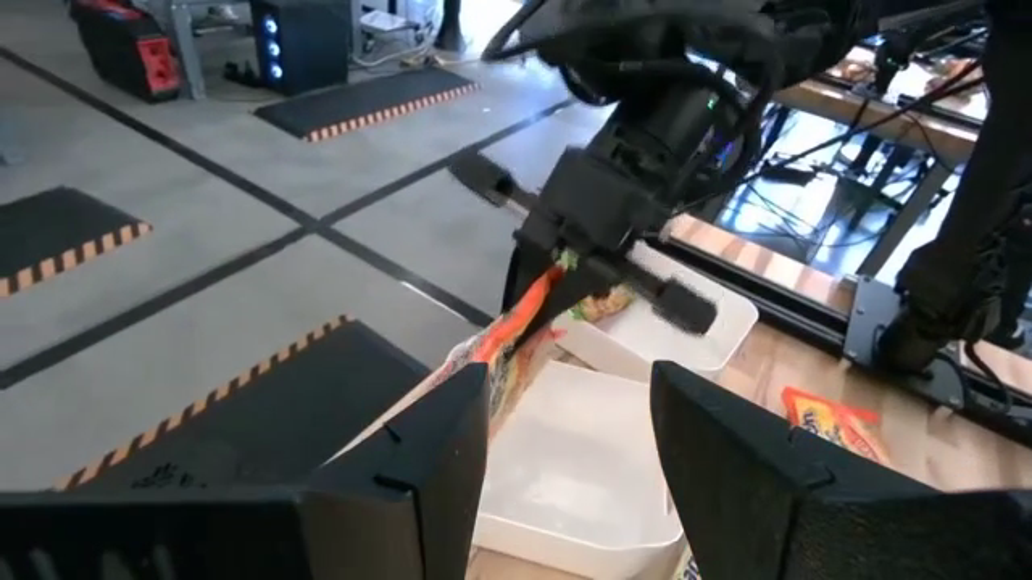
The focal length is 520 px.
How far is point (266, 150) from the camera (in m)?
2.437
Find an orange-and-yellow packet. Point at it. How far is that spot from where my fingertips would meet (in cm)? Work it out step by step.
Where the fingertips would meet: pixel (569, 387), depth ≈ 11.0 cm
Orange-and-yellow packet: pixel (836, 421), depth ≈ 50.0 cm
Ahead = object depth - fingertip depth = 50.0 - 11.0 = 39.0 cm
Right of the fingertips ≈ 29.5 cm
Down from the fingertips ≈ 10.2 cm
Straight-line distance = sqrt(ahead^2 + right^2 + down^2) = sqrt(39.0^2 + 29.5^2 + 10.2^2) = 50.0 cm
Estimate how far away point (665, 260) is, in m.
0.595
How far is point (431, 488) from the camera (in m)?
0.065
